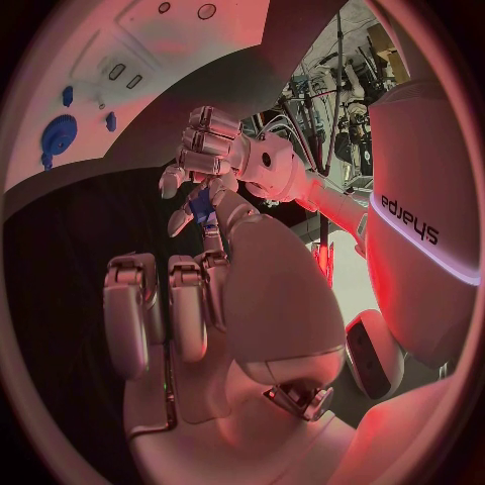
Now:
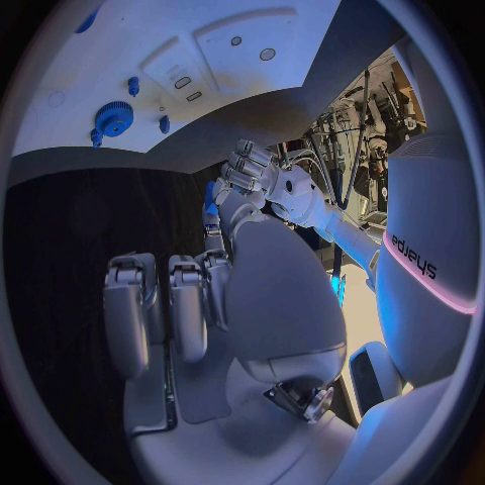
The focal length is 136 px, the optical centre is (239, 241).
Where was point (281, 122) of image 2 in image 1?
[247, 91]
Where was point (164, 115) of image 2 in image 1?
[109, 113]
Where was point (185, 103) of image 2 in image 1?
[127, 92]
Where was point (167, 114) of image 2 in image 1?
[112, 110]
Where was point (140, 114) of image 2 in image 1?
[83, 120]
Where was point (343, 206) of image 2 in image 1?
[324, 173]
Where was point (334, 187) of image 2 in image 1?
[314, 154]
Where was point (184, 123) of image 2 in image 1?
[134, 115]
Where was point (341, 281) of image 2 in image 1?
[329, 250]
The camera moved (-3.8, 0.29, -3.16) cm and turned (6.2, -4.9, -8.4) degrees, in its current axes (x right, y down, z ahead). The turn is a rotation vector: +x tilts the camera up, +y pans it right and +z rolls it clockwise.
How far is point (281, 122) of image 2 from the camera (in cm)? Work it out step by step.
In image 1: (247, 91)
Lens distortion: too large to triangulate
Estimated depth ≈ 36.8 cm
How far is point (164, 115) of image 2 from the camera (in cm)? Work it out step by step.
In image 1: (109, 113)
Lens distortion: too large to triangulate
Estimated depth ≈ 18.6 cm
